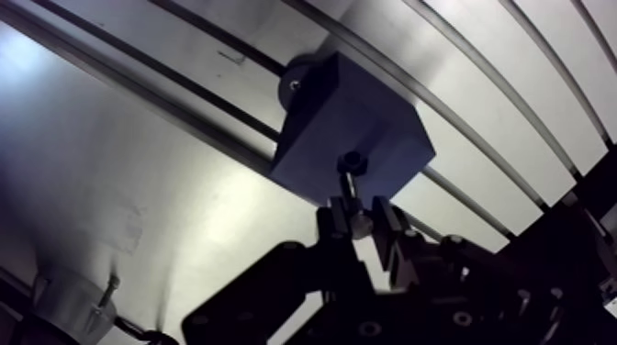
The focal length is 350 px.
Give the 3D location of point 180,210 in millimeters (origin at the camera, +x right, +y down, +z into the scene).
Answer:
(-111, 33, 329)

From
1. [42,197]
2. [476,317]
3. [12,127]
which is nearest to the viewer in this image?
[476,317]

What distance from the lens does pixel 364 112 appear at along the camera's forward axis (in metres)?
0.190

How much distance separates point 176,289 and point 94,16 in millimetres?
326

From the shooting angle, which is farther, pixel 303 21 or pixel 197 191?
pixel 197 191

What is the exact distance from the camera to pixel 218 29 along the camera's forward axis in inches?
9.58

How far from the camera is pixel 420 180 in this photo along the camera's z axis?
0.971ft

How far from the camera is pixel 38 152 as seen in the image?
0.306 metres

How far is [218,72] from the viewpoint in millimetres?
257

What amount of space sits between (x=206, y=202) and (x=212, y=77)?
0.387 ft

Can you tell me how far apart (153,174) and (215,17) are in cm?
15.4

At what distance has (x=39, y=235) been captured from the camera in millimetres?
390

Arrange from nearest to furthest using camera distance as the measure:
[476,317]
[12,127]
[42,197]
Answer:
1. [476,317]
2. [12,127]
3. [42,197]

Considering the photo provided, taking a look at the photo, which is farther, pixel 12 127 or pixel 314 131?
pixel 12 127

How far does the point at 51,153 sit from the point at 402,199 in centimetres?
35.5

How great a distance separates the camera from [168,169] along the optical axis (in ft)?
0.989

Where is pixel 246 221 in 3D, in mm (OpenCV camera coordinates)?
(-46, 43, 328)

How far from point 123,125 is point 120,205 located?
3.93 inches

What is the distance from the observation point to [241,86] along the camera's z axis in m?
0.262

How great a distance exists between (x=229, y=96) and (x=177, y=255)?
0.199m

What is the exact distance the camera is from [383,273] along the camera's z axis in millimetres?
358

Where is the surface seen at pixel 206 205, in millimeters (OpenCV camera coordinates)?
(-83, 28, 322)
